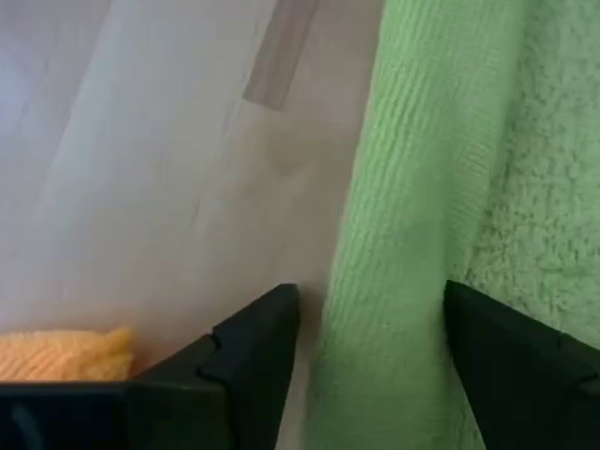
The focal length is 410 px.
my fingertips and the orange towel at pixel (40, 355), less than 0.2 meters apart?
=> yes
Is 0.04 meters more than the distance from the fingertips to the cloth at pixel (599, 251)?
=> no
